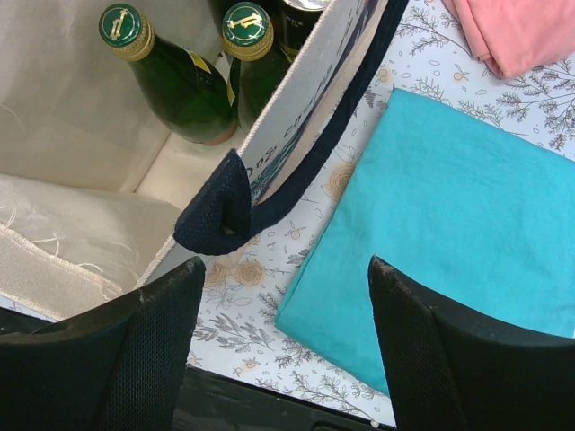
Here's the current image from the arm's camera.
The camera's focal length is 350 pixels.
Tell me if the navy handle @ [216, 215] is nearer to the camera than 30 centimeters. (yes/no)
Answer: Yes.
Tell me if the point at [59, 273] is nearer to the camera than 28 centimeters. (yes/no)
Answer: Yes.
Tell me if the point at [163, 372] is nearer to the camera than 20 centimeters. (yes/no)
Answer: Yes.
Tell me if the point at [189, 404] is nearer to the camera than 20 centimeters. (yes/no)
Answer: No.
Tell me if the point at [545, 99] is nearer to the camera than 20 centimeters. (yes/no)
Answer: No.
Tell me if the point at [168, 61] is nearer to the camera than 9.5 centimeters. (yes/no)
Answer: No.
